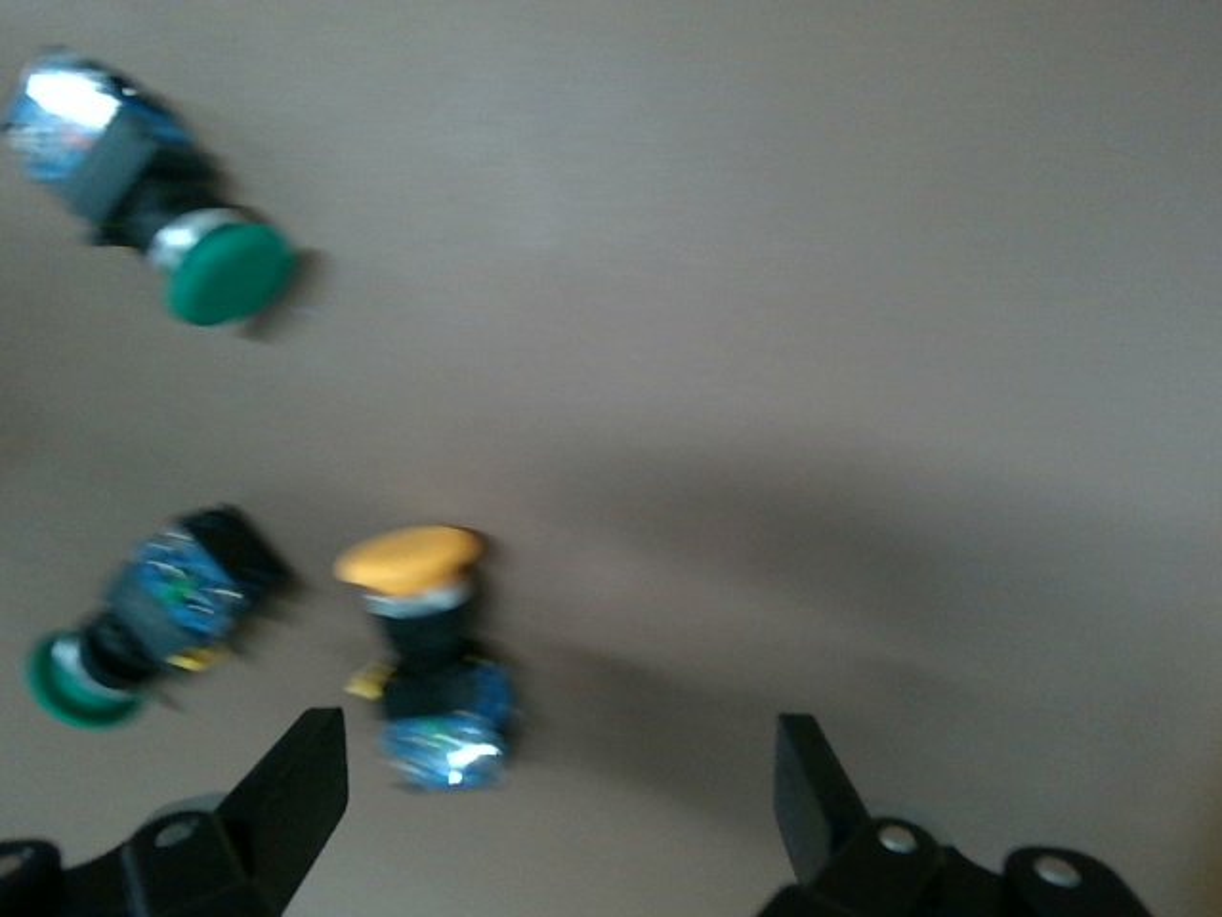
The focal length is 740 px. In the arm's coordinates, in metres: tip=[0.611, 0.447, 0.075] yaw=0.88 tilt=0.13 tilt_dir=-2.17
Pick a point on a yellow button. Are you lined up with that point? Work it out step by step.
Yellow button: at (424, 640)
Where the gripper would land: (610, 614)
Error right in the picture ≈ -0.052 m
Error up in the picture ≈ 0.000 m
Picture right, in the arm's axes = (cos(yaw), sin(yaw)) = (cos(0.88), sin(0.88)) = (0.637, 0.771)
Picture up, in the arm's axes = (-sin(yaw), cos(yaw)) = (-0.771, 0.637)
Move = error right × picture right + error up × picture up = -0.052 × (0.637, 0.771) + 0.000 × (-0.771, 0.637) = (-0.033, -0.040) m
Goal = tip + move = (0.611, 0.447) + (-0.033, -0.040) = (0.578, 0.407) m
Distance to move = √((-0.033)² + (-0.040)²) = 0.052 m
Lined up (within 0.02 m)? 0.052 ≥ 0.02, so no
